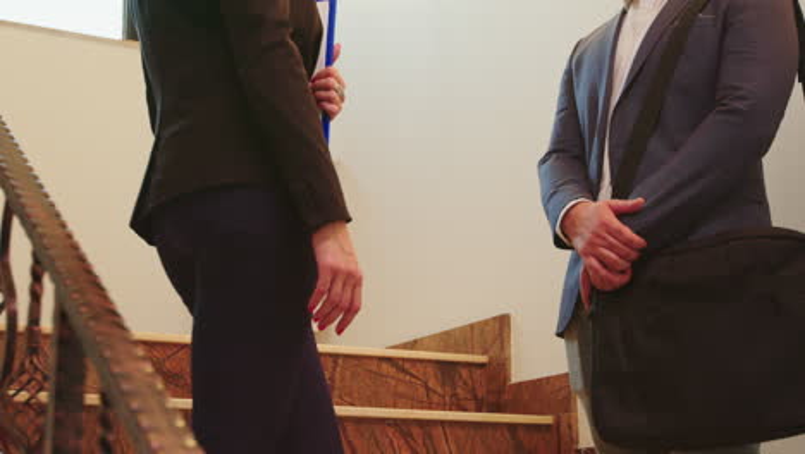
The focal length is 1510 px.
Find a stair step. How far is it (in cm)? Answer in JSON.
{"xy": [370, 413], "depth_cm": 312.0}
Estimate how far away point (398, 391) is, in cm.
364.7
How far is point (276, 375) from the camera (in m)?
1.876
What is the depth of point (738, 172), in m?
2.265
